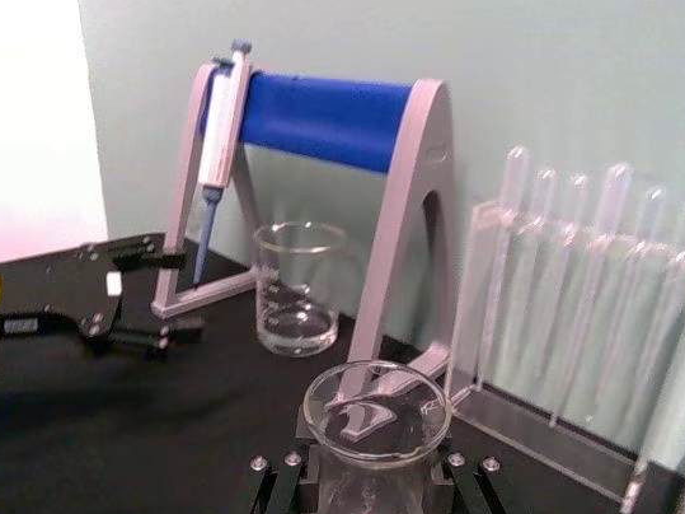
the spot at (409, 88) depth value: 37 centimetres
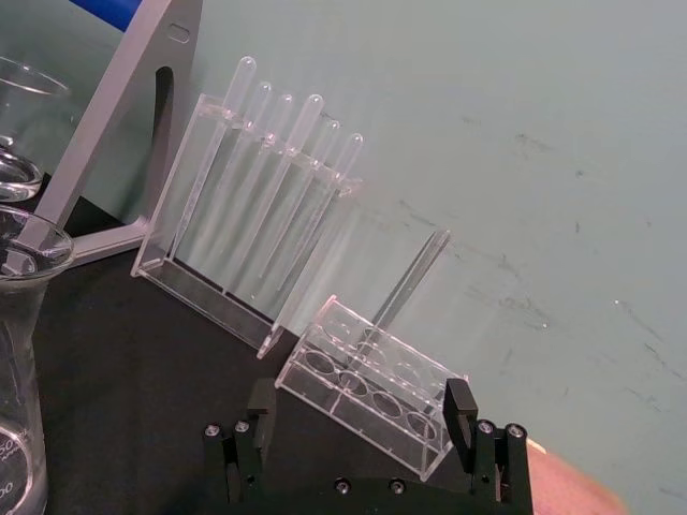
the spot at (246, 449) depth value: 13 centimetres
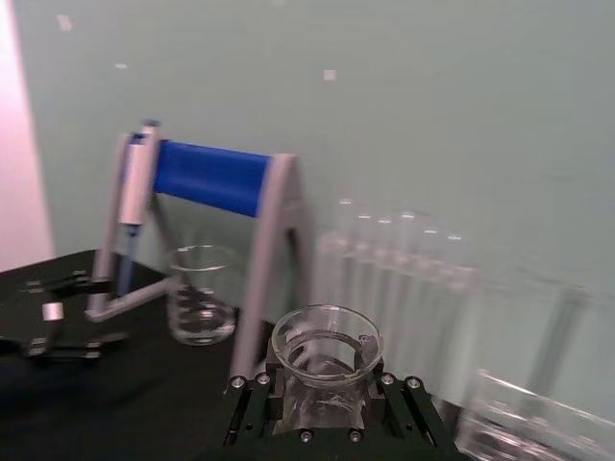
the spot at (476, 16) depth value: 34 centimetres
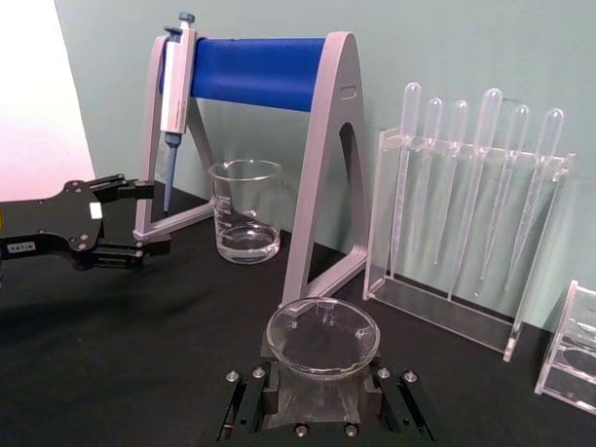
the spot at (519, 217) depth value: 36 centimetres
